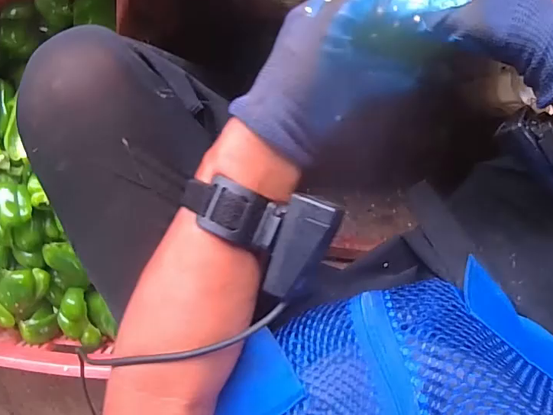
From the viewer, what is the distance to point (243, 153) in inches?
11.78

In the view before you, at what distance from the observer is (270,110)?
29.3 centimetres

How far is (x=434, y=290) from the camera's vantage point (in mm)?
304

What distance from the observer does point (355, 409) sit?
0.879 feet

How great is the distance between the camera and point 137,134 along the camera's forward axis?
322mm

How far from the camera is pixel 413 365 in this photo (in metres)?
0.25

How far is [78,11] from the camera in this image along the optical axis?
0.50 m

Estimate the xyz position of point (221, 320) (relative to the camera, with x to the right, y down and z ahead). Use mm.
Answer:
(-38, 74, 303)

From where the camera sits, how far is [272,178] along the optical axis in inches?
12.20

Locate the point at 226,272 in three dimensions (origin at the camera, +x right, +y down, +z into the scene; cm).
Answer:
(-3.3, 4.2, 30.1)

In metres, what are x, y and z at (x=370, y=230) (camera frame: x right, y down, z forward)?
(0.152, 0.037, 0.759)

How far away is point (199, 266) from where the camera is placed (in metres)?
0.30
